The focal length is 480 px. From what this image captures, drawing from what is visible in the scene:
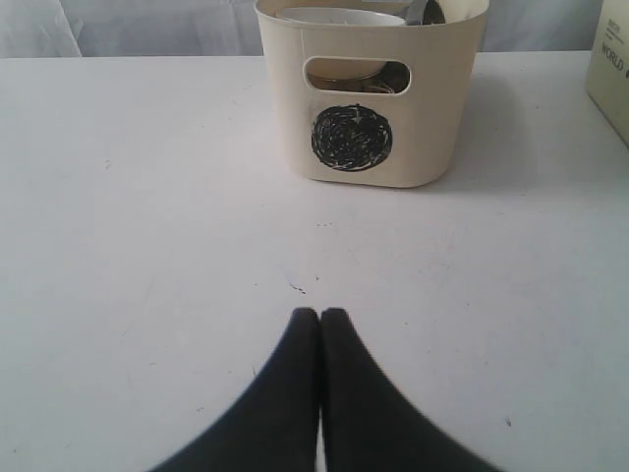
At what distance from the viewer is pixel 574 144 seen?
0.469 meters

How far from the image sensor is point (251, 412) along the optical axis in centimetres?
7.3

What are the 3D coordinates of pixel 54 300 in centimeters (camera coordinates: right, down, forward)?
(-17.8, 5.9, 33.6)

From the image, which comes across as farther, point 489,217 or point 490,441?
point 489,217

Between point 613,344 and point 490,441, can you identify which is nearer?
point 490,441

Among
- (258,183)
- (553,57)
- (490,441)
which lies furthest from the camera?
(553,57)

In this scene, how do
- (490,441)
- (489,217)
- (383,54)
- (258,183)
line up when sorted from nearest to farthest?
1. (490,441)
2. (383,54)
3. (489,217)
4. (258,183)

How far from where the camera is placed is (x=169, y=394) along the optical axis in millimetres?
276

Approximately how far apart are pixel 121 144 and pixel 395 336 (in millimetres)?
358

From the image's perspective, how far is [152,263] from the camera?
1.187ft

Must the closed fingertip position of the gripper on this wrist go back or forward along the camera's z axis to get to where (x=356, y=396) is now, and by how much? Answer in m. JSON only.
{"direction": "back", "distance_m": 0.042}

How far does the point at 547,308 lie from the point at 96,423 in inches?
10.90

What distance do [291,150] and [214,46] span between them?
416mm

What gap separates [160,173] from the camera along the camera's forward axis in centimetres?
46.0

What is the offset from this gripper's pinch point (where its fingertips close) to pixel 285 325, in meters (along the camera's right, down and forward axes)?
(-0.019, 0.040, 0.190)

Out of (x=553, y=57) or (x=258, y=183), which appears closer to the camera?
(x=258, y=183)

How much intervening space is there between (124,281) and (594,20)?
2.218 feet

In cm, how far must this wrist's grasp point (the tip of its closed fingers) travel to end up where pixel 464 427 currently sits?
17.4

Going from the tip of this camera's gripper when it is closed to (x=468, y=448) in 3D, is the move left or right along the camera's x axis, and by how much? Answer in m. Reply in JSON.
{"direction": "right", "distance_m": 0.076}

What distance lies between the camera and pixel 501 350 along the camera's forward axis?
289 millimetres

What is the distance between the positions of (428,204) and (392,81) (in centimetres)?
10.5

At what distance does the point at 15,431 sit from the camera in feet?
0.864

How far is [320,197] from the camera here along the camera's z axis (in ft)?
1.375

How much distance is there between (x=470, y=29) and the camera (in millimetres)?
330

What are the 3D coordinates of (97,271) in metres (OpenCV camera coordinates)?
(-0.157, 0.042, 0.357)

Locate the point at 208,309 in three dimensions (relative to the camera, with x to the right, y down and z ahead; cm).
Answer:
(-7.0, 6.3, 32.4)

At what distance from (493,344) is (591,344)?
56 millimetres
